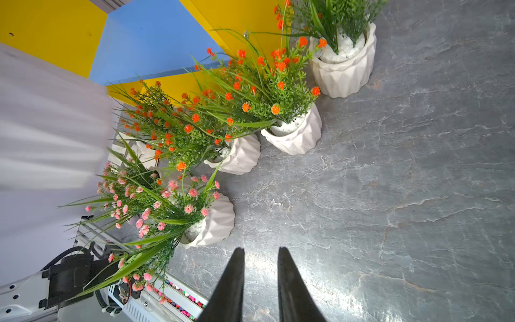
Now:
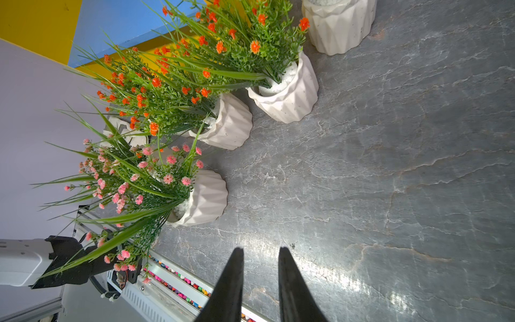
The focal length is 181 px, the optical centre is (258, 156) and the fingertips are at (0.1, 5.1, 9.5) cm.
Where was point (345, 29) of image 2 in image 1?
[347, 81]
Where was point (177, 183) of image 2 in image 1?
[196, 212]
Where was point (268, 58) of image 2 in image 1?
[283, 112]
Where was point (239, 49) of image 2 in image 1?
[260, 106]
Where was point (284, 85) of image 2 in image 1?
[292, 125]
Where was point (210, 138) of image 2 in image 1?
[223, 166]
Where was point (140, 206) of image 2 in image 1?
[160, 231]
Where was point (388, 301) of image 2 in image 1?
out of view
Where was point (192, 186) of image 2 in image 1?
[207, 214]
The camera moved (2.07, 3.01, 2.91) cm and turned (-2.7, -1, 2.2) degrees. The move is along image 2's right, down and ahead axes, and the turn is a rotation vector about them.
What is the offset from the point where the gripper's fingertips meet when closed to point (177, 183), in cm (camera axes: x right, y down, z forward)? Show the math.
In image 1: (196, 212)
Lens distortion: small
Without the rotation = (196, 212) rotated by (2.7, 1, -2.2) degrees = (202, 205)
Disparity in x = 202 - 177 = 25 px
Pixels from centre = 202 - 258 = -56 px
Depth = (focal length × move right - pixels from centre × move ahead) / disparity = (181 × 2.07 - (-56) × 2.91) / 25 = (374.67 - (-162.96)) / 25 = 537.63 / 25 = 21.5 cm
Right of the camera ≈ -9.7 cm
Down from the camera ≈ 3.0 cm
From the fingertips = (right, down, depth) - fingertips = (-9.7, 3.0, 21.5) - (0.1, 5.1, 9.5) = (-9.8, -2.1, 12.0) cm
Would closing now pinch that exact spot? no
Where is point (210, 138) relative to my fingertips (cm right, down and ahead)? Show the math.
In image 1: (223, 166)
Lens distortion: small, but non-square pixels can throw off triangulation
Depth ≈ 28.2 cm
Right of the camera = (x - centre x) × depth / focal length = (210 - 258) × 28.2 / 181 = -7.5 cm
Down from the camera = (y - centre y) × depth / focal length = (138 - 156) × 28.2 / 181 = -2.8 cm
From the fingertips = (right, down, depth) - fingertips = (-7.5, -2.8, 28.2) - (0.1, 5.1, 9.5) = (-7.6, -7.9, 18.7) cm
Would closing now pinch that exact spot? no
